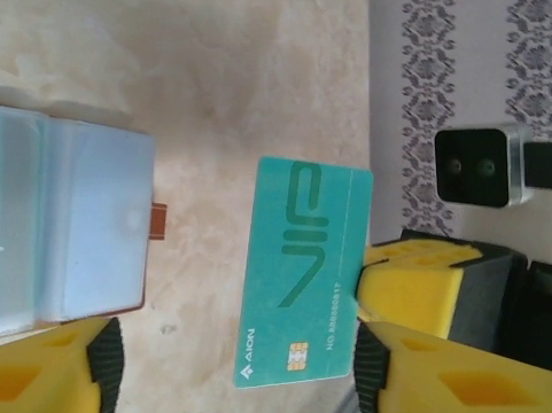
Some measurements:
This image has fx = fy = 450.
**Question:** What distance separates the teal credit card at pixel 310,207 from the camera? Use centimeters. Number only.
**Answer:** 17.2

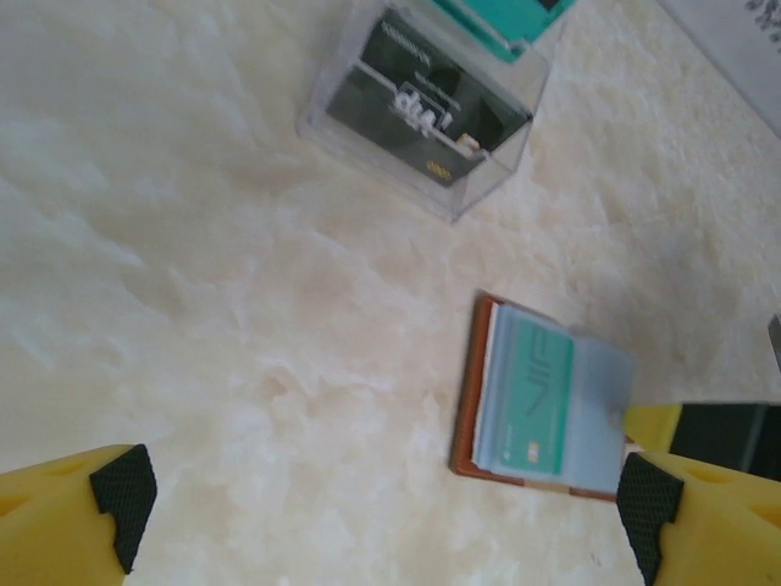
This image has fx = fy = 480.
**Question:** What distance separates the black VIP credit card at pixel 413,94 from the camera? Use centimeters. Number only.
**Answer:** 23.2

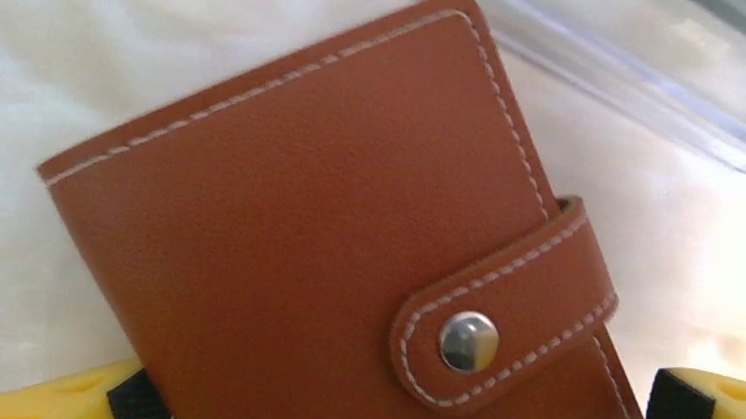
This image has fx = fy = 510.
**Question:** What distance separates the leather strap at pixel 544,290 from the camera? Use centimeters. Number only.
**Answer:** 7.9

